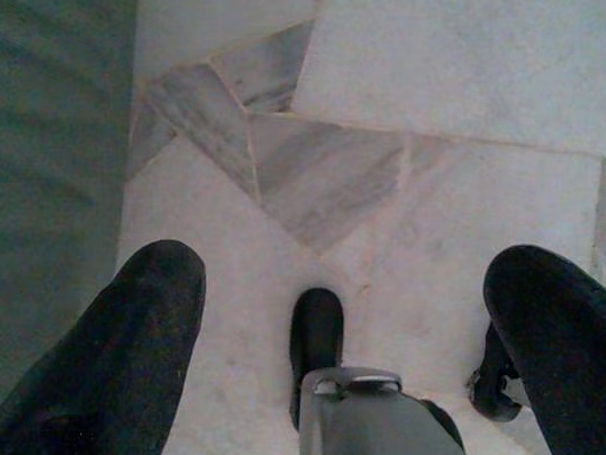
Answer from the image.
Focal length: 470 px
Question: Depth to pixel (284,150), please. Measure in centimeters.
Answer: 64

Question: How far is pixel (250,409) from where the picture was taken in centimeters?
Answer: 64

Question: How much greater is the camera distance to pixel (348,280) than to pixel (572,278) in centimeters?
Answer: 57

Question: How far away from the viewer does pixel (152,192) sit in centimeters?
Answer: 64

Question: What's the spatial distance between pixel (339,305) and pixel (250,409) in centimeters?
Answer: 19

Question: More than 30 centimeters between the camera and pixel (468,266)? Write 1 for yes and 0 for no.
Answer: 1

